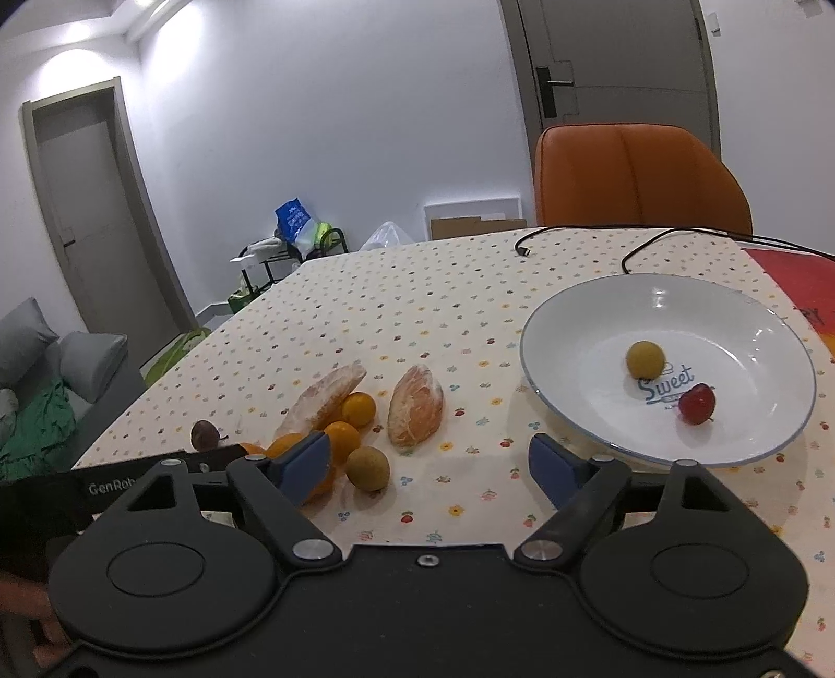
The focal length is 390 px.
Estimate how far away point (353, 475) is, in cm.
20.9
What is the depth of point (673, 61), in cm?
103.3
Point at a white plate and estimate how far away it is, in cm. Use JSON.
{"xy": [717, 337], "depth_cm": 23.8}
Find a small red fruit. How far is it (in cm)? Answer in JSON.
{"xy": [697, 403], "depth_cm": 18.3}
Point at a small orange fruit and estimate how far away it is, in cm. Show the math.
Location: (358, 408)
Endpoints: (344, 400), (373, 417)
Size in pixels = sqrt((373 - 344)**2 + (417 - 400)**2) = 34 px
Real size ~ 2.2 cm
Depth = focal length * real size / size in pixels = 390 * 2.2 / 34 = 25.2 cm
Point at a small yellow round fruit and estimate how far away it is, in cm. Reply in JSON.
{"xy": [366, 469], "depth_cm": 20.7}
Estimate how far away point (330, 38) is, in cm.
137.2
